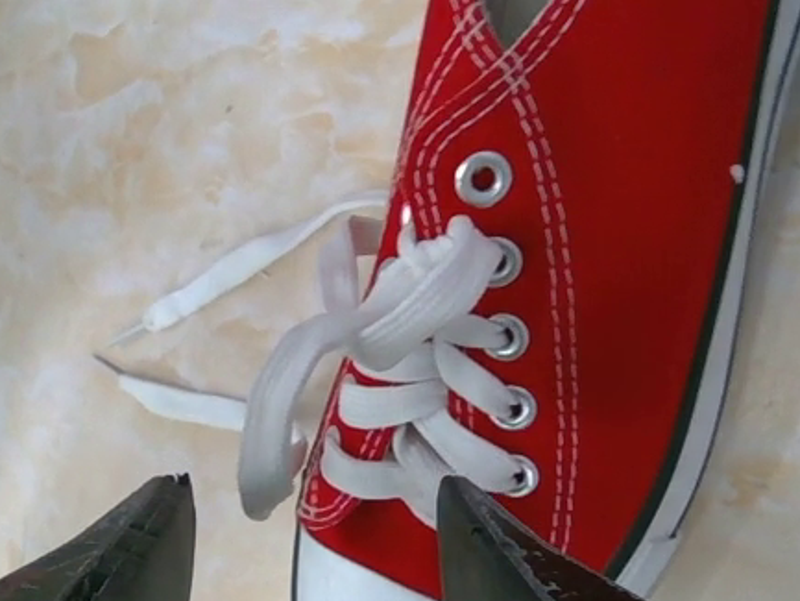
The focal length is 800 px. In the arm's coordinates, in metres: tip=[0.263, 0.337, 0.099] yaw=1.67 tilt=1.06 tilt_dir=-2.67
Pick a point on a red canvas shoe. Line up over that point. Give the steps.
Red canvas shoe: at (534, 331)
Spot straight below the gripper: (394, 485)
Gap right in the picture ≈ 0.034 m
Gap up in the picture ≈ 0.031 m
Picture right, in the arm's axes = (cos(yaw), sin(yaw)) = (cos(1.67), sin(1.67)) = (-0.099, 0.995)
Picture up, in the arm's axes = (-sin(yaw), cos(yaw)) = (-0.995, -0.099)
Move = gap right · picture right + gap up · picture up = 0.034 · (-0.099, 0.995) + 0.031 · (-0.995, -0.099) = (-0.034, 0.031) m
New position = tip + move = (0.263, 0.337) + (-0.034, 0.031) = (0.229, 0.368) m
Length of the move = √((-0.034)² + 0.031²) = 0.046 m
Lined up before moving (within 0.02 m)? 0.046 ≥ 0.02, so no
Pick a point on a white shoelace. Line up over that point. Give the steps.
White shoelace: at (403, 331)
Spot straight below the gripper: (394, 485)
Gap right in the picture ≈ 0.014 m
Gap up in the picture ≈ 0.031 m
Picture right, in the arm's axes = (cos(yaw), sin(yaw)) = (cos(1.67), sin(1.67)) = (-0.099, 0.995)
Picture up, in the arm's axes = (-sin(yaw), cos(yaw)) = (-0.995, -0.099)
Move = gap right · picture right + gap up · picture up = 0.014 · (-0.099, 0.995) + 0.031 · (-0.995, -0.099) = (-0.032, 0.011) m
New position = tip + move = (0.263, 0.337) + (-0.032, 0.011) = (0.231, 0.348) m
Length of the move = √((-0.032)² + 0.011²) = 0.034 m
Lined up before moving (within 0.02 m)? 0.034 ≥ 0.02, so no
